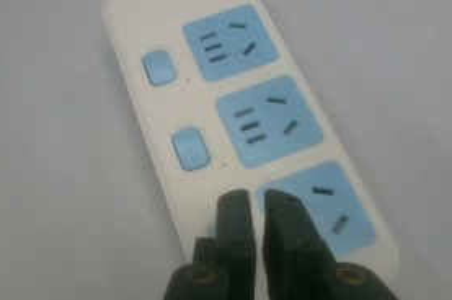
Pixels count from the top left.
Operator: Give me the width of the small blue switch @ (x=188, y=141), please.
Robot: 1.1 centimetres
